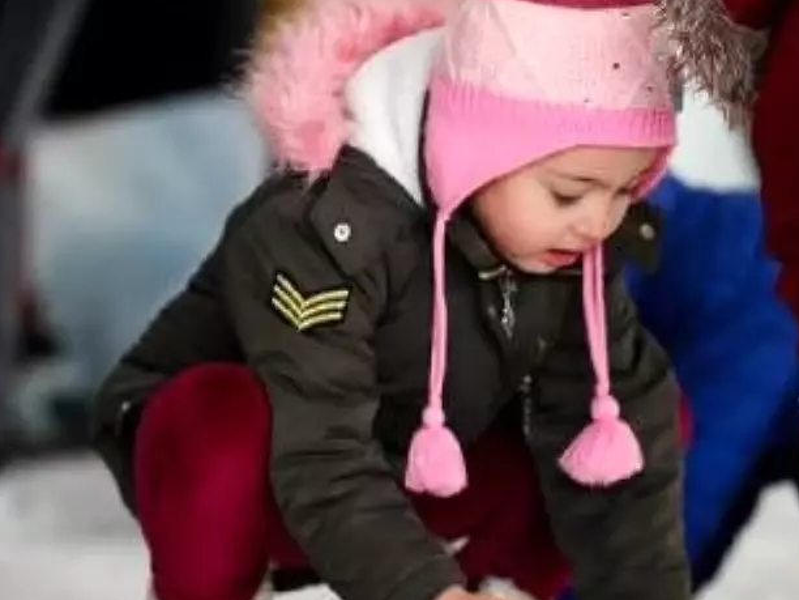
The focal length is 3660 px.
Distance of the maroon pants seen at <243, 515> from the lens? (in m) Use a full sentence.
The maroon pants seen at <243, 515> has a depth from the camera of 2.89 metres.

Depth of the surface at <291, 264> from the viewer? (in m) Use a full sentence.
In this image, the depth of the surface at <291, 264> is roughly 2.86 metres.

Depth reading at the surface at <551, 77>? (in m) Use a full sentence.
The distance from the camera to the surface at <551, 77> is 2.82 metres.

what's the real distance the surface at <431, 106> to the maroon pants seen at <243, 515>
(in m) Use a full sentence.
Between the surface at <431, 106> and the maroon pants seen at <243, 515>, the distance is 0.35 metres.

